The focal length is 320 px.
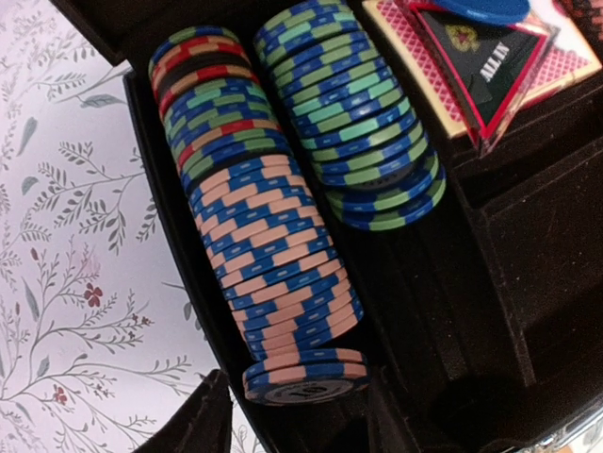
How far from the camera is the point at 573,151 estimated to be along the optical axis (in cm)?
10.1

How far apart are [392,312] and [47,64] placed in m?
0.276

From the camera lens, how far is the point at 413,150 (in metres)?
0.086

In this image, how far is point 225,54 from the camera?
10.0 centimetres

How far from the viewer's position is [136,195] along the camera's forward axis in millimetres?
146

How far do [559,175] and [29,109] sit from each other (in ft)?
1.045

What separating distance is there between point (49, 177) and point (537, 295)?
0.883ft

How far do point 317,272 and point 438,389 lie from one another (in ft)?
0.223

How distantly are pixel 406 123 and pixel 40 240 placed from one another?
21.4 cm

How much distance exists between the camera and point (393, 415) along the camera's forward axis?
0.226 feet

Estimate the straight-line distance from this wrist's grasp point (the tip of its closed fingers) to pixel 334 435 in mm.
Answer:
34

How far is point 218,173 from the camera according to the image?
0.090 meters

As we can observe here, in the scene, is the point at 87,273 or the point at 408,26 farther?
the point at 87,273

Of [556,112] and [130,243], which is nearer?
[556,112]

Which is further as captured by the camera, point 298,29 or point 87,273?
point 87,273

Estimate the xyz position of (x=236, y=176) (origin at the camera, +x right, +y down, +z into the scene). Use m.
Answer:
(-0.018, -0.013, 0.089)

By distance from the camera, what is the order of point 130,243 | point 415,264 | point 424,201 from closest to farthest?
point 424,201 → point 415,264 → point 130,243

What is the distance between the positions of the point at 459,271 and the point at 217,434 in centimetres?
9.6

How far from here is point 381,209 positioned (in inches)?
3.49

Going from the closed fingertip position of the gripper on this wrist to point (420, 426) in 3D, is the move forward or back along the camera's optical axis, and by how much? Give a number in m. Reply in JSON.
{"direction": "back", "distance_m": 0.033}

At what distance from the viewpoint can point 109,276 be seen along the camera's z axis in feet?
0.482

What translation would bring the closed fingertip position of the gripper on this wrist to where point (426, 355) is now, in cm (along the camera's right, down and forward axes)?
(4.6, -0.3, 1.0)

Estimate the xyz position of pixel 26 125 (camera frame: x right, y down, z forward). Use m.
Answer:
(-0.200, -0.071, 0.170)

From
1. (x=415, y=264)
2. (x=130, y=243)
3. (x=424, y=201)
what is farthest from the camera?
(x=130, y=243)

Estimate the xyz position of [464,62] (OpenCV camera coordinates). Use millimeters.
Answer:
(57, -55, 92)

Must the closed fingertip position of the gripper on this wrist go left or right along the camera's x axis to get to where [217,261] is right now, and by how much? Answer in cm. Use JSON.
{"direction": "left", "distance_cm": 2.5}

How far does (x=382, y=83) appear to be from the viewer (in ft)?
0.290
